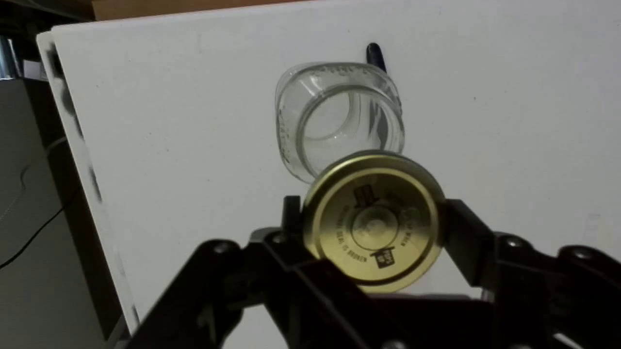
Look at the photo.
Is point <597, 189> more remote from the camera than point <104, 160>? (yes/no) Yes.
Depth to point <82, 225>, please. 939 millimeters.
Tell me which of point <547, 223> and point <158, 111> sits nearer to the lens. Point <158, 111>.
